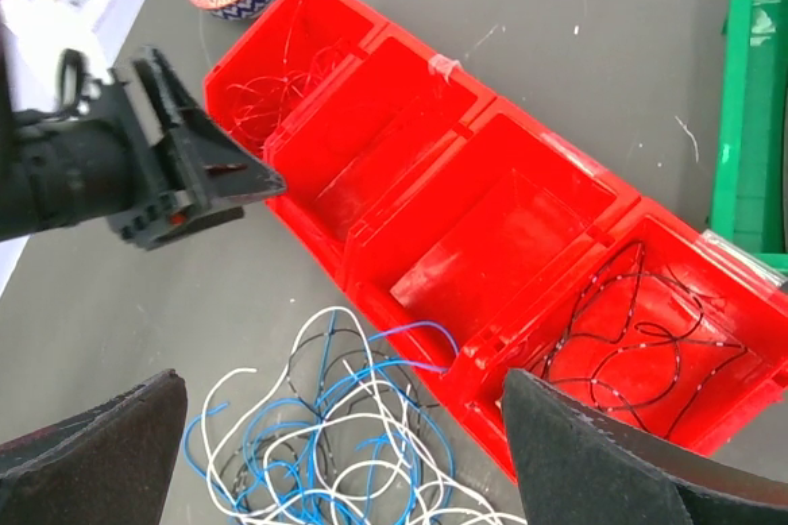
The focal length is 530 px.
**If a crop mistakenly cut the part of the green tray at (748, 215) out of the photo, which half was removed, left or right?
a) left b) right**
b

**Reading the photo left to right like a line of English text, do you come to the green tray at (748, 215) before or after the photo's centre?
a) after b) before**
a

